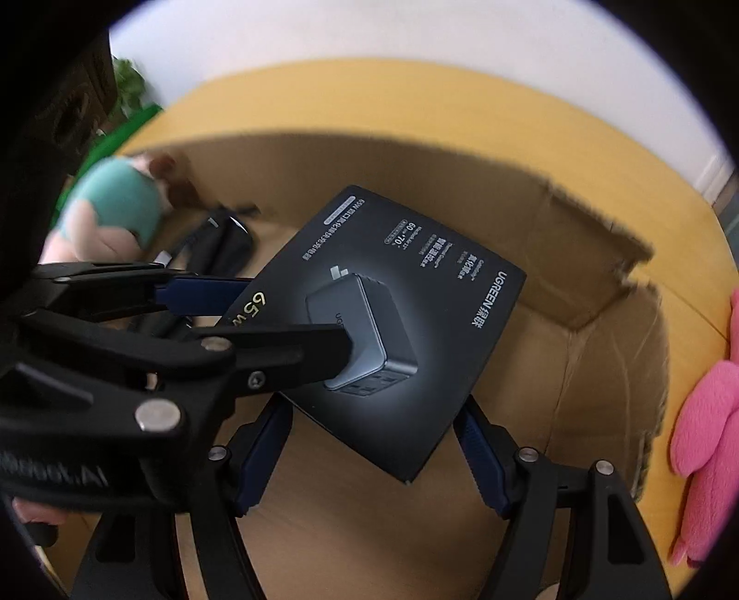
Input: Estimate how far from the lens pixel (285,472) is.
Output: That's 13.7 cm.
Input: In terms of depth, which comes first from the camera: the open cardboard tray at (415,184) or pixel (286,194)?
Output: the open cardboard tray at (415,184)
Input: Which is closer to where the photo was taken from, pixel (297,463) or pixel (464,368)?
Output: Pixel (464,368) is closer.
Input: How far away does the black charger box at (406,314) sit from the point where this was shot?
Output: The depth is 11.1 cm.
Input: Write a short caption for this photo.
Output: A robotic gripper holds a black UGREEN box over an open cardboard box on a wooden table.
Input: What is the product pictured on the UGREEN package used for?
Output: charging electronic devices
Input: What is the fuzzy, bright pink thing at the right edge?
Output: a plush toy
